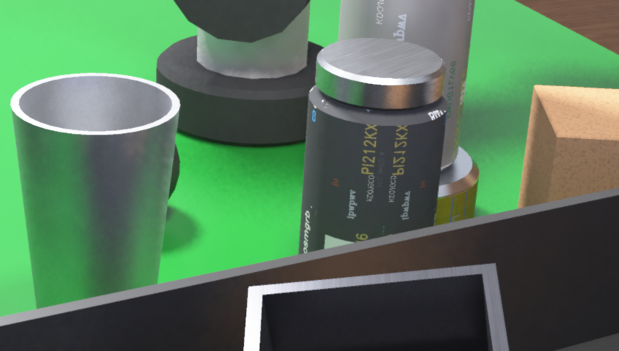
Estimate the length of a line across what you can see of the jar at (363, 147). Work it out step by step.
Real size ≈ 6.1 cm
Endpoints: (306, 144), (441, 152)
Size in the image = √((441 − 306)² + (152 − 144)²) = 135 px
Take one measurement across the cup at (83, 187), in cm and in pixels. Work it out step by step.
Real size ≈ 6.0 cm
Endpoints: (22, 195), (170, 177)
Size in the image = √((170 − 22)² + (195 − 177)²) = 149 px
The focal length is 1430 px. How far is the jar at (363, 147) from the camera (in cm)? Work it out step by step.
Distance = focal length × real size ÷ size in the image = 1430 × 6.1 ÷ 135 = 64.6 cm
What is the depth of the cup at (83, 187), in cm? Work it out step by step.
Distance = focal length × real size ÷ size in the image = 1430 × 6.0 ÷ 149 = 57.6 cm
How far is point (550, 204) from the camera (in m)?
0.60
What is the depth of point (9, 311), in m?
0.64
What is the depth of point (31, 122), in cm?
55.5
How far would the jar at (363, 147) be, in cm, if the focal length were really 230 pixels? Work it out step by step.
Distance = focal length × real size ÷ size in the image = 230 × 6.1 ÷ 135 = 10.4 cm
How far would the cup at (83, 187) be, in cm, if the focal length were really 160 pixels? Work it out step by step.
Distance = focal length × real size ÷ size in the image = 160 × 6.0 ÷ 149 = 6.4 cm
